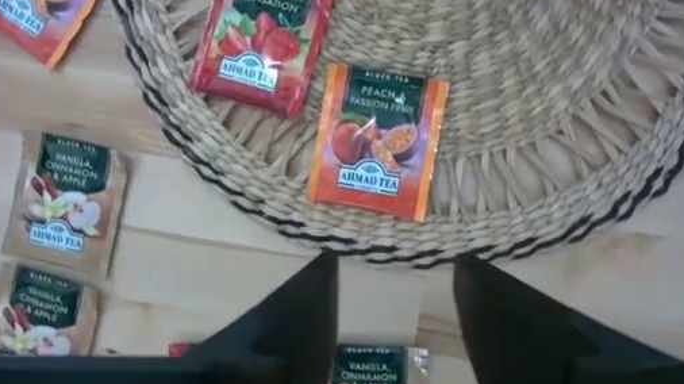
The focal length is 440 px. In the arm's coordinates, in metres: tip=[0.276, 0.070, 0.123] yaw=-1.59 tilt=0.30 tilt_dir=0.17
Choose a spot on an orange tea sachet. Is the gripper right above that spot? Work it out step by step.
Orange tea sachet: at (383, 110)
Spot straight below the gripper: (389, 211)
Error right in the image ~ -0.004 m
Error up in the image ~ 0.055 m
Image right, in the arm's axes = (cos(yaw), sin(yaw)) = (cos(-1.59), sin(-1.59)) = (-0.019, -1.000)
Image up, in the arm's axes = (-sin(yaw), cos(yaw)) = (1.000, -0.019)
Move = error right * image right + error up * image up = -0.004 * (-0.019, -1.000) + 0.055 * (1.000, -0.019) = (0.055, 0.003) m
Goal = tip + move = (0.276, 0.070) + (0.055, 0.003) = (0.331, 0.073) m
Length of the move = sqrt(0.055**2 + 0.003**2) = 0.055 m
Lined up (within 0.02 m)? 0.055 >= 0.02, so no
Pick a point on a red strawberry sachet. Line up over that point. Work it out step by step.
Red strawberry sachet: at (265, 29)
Spot straight below the gripper: (389, 211)
Error right in the image ~ -0.068 m
Error up in the image ~ 0.099 m
Image right, in the arm's axes = (cos(yaw), sin(yaw)) = (cos(-1.59), sin(-1.59)) = (-0.019, -1.000)
Image up, in the arm's axes = (-sin(yaw), cos(yaw)) = (1.000, -0.019)
Move = error right * image right + error up * image up = -0.068 * (-0.019, -1.000) + 0.099 * (1.000, -0.019) = (0.100, 0.066) m
Goal = tip + move = (0.276, 0.070) + (0.100, 0.066) = (0.376, 0.136) m
Length of the move = sqrt(0.100**2 + 0.066**2) = 0.120 m
Lined up already (within 0.02 m)? 0.120 >= 0.02, so no
